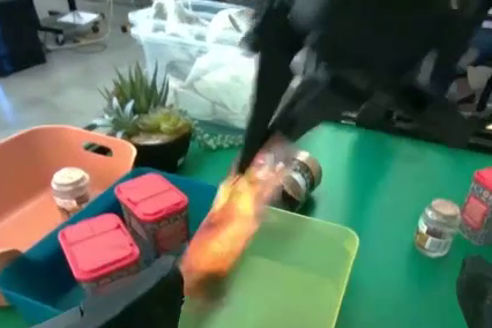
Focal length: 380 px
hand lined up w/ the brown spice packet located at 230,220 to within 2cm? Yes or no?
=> No
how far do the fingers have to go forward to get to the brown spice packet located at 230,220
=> Roughly 9.6cm
